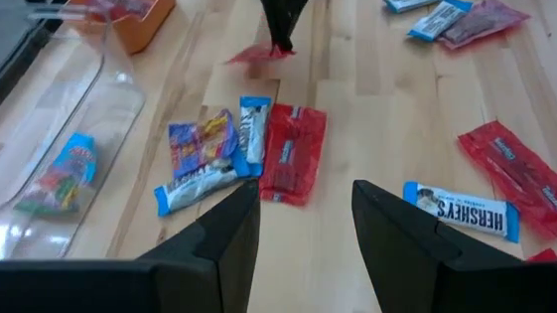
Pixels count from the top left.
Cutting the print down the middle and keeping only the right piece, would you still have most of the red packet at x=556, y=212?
Yes.
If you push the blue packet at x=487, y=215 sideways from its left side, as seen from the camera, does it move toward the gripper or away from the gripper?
Away from the gripper.
